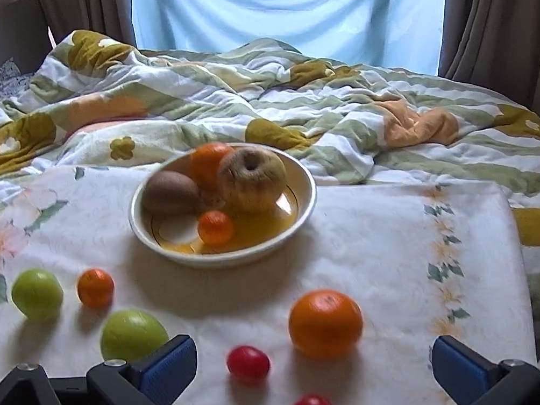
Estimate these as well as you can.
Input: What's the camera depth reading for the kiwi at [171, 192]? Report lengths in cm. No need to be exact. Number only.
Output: 40
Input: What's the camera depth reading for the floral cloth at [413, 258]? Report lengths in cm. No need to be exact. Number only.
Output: 39
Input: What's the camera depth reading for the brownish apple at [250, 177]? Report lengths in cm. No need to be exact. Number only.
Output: 38
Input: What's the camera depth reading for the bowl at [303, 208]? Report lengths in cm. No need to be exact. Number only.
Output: 41
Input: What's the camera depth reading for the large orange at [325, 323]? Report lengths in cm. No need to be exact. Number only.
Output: 29
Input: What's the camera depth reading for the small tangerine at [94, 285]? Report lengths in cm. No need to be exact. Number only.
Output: 32
